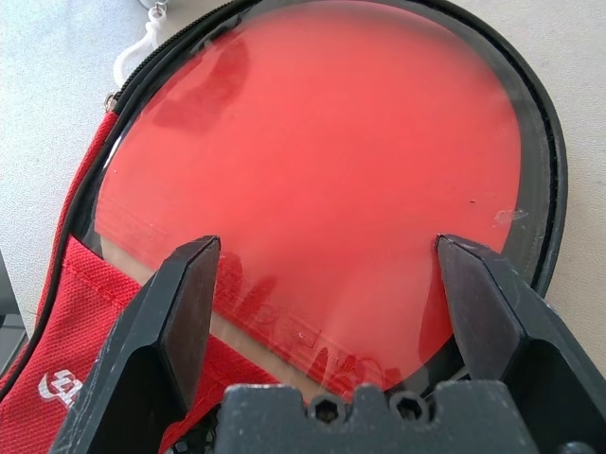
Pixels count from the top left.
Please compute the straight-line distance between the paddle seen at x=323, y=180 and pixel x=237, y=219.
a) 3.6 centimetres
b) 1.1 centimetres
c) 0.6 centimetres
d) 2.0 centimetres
a
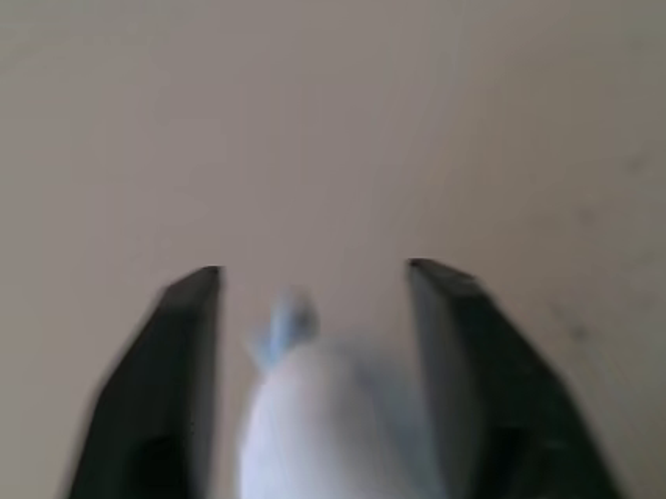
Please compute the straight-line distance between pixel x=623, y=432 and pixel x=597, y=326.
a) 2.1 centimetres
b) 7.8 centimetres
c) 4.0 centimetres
c
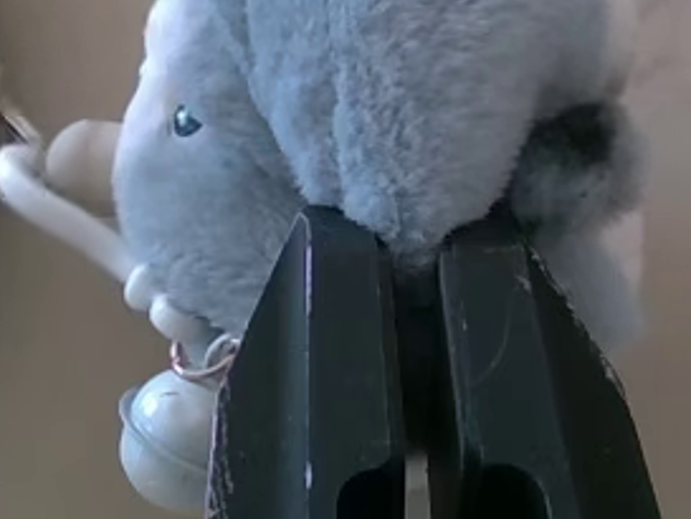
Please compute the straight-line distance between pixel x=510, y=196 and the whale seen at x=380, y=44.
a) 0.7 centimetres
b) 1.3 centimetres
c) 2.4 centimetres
c
